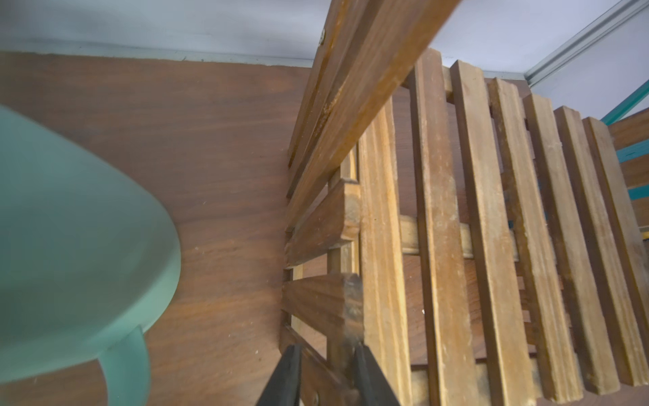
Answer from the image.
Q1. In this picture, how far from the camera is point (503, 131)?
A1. About 16.8 centimeters

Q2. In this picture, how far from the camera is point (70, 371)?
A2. About 17.1 centimeters

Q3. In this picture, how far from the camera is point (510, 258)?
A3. About 13.5 centimeters

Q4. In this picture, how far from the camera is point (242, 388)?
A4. About 20.3 centimeters

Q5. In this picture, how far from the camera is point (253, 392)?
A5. About 20.5 centimeters

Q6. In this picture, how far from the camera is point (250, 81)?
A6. About 28.2 centimeters

